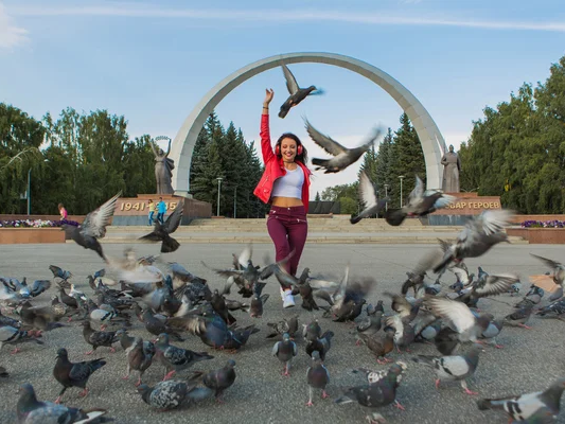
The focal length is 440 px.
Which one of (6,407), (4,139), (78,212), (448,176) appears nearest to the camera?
(6,407)

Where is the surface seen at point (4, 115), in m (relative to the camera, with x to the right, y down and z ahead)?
(-24.17, -8.44, 38.69)

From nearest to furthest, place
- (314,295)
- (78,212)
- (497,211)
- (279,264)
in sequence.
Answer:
(497,211), (279,264), (314,295), (78,212)

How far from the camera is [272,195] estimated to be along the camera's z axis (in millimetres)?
4714

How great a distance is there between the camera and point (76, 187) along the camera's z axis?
153ft

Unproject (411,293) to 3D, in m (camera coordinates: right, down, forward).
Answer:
(1.70, 1.07, 5.74)

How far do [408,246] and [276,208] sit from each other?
12179mm

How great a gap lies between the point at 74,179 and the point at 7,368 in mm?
48334

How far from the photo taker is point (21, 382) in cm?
259

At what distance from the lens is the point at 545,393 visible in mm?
1935

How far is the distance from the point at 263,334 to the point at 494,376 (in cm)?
179

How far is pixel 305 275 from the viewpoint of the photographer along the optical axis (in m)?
4.15

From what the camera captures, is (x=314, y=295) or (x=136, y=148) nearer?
(x=314, y=295)

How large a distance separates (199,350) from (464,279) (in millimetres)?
3290

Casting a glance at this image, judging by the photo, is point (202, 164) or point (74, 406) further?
point (202, 164)

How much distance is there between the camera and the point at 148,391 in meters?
2.17

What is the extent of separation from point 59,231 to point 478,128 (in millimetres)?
44446

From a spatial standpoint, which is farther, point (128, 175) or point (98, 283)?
point (128, 175)

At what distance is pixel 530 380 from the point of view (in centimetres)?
255

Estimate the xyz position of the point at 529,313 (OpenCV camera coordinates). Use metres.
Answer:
(2.17, 0.89, 3.82)

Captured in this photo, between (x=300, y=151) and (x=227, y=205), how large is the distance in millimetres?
53837

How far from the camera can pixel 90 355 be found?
312cm

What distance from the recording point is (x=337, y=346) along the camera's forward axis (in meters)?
3.30
